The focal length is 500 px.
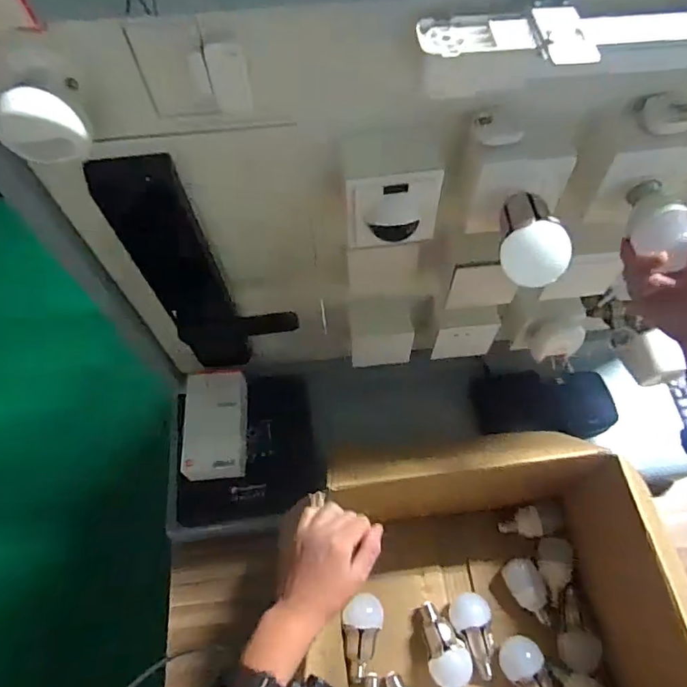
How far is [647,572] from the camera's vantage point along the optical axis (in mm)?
568

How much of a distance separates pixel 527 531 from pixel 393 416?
26.7cm

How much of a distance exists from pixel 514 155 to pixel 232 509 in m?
0.625

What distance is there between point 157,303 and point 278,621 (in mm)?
389

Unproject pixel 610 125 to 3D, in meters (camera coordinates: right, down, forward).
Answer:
(0.252, -0.203, 0.475)

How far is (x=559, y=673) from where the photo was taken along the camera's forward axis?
0.651 metres

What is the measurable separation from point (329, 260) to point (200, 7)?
294 millimetres

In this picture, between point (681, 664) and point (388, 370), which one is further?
point (388, 370)

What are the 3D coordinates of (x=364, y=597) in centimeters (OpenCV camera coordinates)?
(3.2, 36.9, 69.1)

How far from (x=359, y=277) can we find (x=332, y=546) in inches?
12.76

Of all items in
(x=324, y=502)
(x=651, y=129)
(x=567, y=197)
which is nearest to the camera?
(x=651, y=129)

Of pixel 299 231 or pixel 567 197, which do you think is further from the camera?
pixel 299 231

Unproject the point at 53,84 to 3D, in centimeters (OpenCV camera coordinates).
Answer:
(-21.9, -19.5, 40.3)

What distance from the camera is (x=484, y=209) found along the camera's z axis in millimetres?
485

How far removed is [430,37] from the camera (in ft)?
1.180

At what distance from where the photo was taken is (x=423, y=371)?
808 mm

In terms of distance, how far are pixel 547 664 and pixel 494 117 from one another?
2.314 ft

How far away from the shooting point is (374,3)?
15.78 inches

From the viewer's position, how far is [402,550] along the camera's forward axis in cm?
75.9

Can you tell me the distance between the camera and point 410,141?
18.92 inches

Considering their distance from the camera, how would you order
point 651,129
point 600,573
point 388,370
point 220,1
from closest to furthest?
point 220,1 < point 651,129 < point 600,573 < point 388,370

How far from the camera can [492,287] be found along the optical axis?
24.49 inches

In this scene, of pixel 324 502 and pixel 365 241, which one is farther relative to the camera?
pixel 324 502
